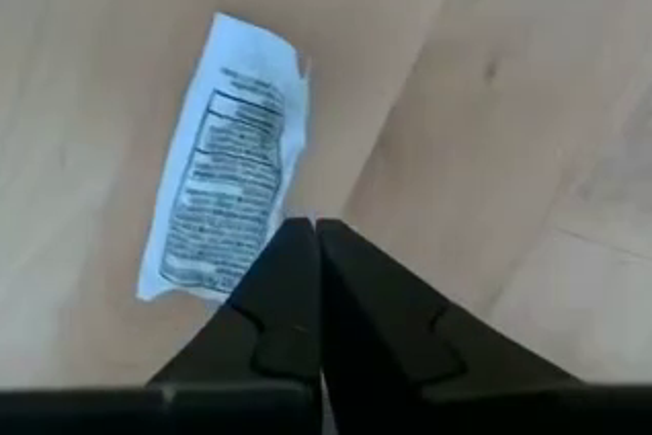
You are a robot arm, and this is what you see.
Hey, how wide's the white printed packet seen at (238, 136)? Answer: 2.5 cm.
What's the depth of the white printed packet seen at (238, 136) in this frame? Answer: 12.6 cm.
